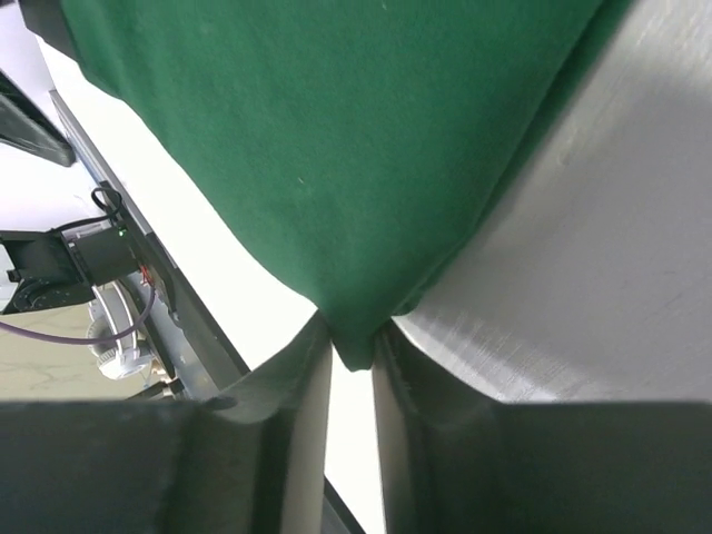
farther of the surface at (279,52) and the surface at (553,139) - The surface at (279,52)
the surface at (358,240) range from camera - 12.4 cm
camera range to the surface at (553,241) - 9.5 cm
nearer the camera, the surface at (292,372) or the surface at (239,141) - The surface at (292,372)
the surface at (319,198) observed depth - 13.2 cm
